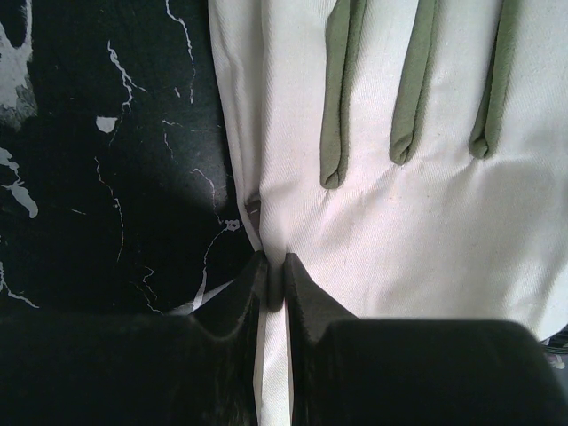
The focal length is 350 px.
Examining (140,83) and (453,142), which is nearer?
(140,83)

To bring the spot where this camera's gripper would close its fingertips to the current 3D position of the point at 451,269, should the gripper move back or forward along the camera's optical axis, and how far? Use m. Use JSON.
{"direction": "forward", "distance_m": 0.031}

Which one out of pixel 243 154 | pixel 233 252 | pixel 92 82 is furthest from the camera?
pixel 233 252

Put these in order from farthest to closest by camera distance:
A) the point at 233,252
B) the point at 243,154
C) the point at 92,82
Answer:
the point at 233,252
the point at 243,154
the point at 92,82

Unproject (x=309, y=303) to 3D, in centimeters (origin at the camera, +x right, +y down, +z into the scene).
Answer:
(0.8, 2.2, 8.9)

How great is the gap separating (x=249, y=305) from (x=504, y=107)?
5.36 inches

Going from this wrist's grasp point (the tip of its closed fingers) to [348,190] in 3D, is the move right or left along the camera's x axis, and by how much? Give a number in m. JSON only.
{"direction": "right", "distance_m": 0.031}

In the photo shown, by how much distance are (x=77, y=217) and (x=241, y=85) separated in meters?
0.069

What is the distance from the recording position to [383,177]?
15.1cm

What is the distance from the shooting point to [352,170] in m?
0.143

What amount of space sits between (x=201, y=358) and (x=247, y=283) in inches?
2.55

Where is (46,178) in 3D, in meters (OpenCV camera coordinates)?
(-0.070, -0.011, 0.104)

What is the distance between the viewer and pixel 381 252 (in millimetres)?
166

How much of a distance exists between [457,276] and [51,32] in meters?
0.198

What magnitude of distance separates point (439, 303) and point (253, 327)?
0.491ft

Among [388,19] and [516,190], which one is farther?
[516,190]

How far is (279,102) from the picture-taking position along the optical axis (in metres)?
0.117

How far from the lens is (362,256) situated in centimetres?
16.3

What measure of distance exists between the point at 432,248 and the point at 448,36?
0.096 meters

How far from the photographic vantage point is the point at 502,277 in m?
0.178

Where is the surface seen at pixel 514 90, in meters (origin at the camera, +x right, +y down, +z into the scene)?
(0.097, -0.051, 0.141)

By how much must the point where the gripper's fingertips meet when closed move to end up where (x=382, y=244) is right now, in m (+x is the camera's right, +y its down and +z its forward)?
(0.051, -0.005, 0.015)

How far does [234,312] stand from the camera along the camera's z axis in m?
0.082

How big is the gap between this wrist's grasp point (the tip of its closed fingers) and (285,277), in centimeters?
2.6

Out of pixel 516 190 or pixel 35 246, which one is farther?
pixel 516 190

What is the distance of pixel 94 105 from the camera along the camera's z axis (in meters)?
0.104

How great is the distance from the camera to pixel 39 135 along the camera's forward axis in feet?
0.327
